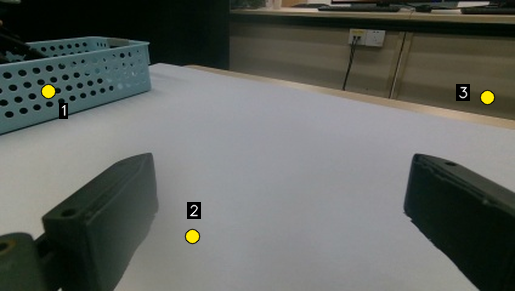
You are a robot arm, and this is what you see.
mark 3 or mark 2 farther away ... mark 3
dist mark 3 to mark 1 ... 156.9 cm
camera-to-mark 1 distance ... 36.2 cm
